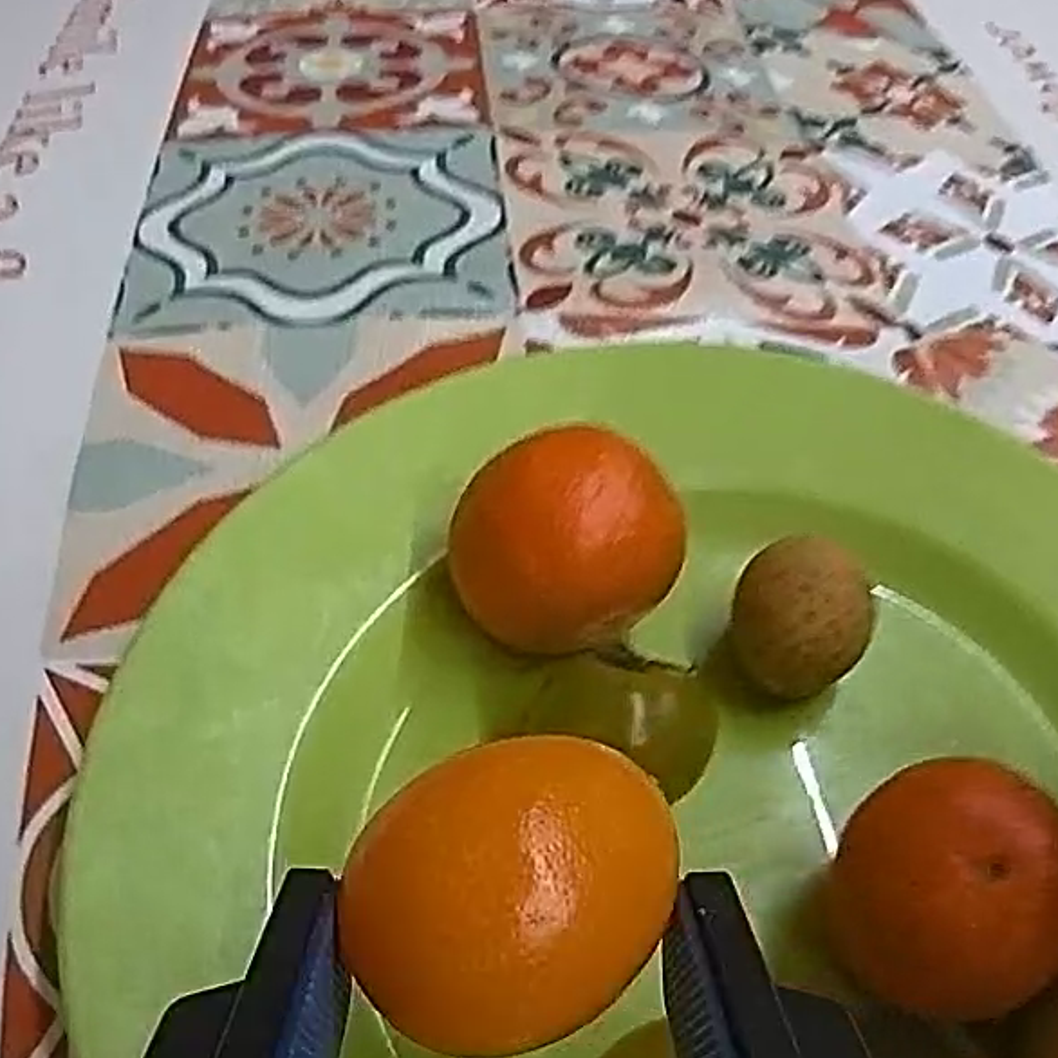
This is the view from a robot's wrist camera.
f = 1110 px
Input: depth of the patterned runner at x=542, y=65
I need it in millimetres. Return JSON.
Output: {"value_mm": 343}
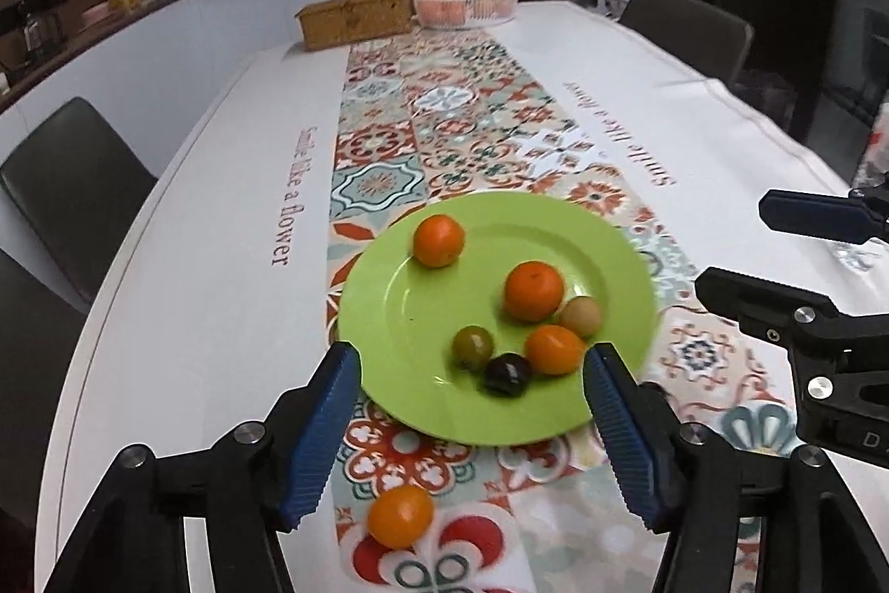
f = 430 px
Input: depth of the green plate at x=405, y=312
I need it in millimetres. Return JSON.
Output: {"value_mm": 306}
